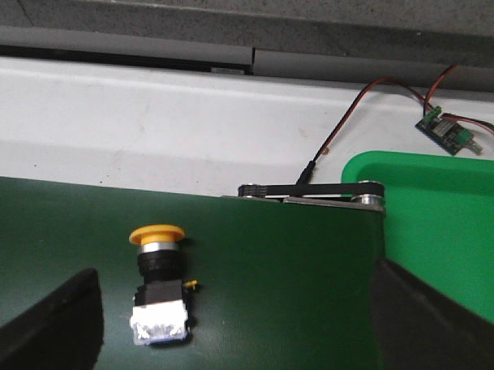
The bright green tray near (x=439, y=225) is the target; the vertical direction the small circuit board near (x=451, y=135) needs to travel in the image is down.
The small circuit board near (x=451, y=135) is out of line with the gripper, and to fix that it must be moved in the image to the left.
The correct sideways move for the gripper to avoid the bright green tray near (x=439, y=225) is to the left.
